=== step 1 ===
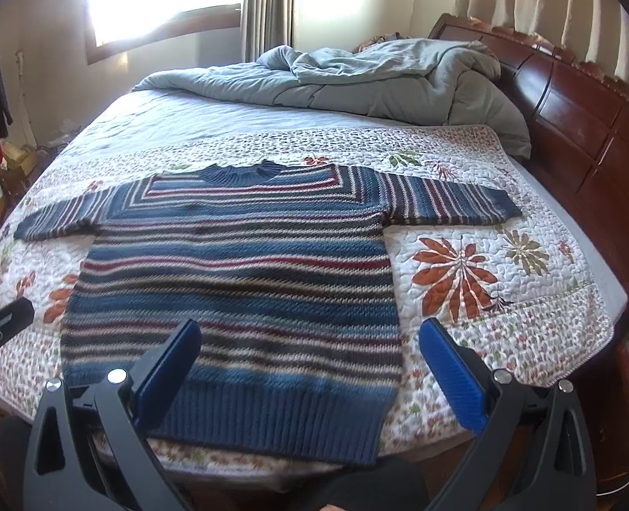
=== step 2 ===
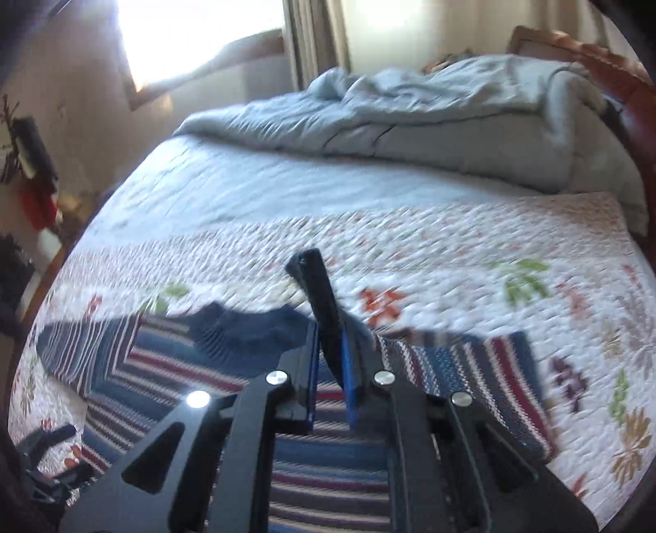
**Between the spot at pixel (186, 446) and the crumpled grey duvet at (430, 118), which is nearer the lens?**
The spot at pixel (186, 446)

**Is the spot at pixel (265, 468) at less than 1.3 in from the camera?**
No

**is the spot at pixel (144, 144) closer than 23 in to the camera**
No

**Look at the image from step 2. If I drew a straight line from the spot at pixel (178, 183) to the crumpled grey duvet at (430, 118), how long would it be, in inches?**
27.9 in

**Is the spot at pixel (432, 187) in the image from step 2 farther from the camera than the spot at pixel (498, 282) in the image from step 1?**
Yes

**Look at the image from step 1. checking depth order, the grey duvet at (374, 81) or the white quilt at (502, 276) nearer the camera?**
The white quilt

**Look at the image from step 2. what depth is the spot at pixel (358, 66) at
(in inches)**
46.7 in

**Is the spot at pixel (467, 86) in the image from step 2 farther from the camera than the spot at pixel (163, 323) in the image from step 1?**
Yes

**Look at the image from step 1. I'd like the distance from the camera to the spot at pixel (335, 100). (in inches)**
32.2 in

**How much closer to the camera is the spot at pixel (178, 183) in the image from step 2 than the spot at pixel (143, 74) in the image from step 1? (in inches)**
29.6 in

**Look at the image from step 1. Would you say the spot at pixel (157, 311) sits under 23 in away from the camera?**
Yes

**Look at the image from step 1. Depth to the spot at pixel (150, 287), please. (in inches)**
12.6 in

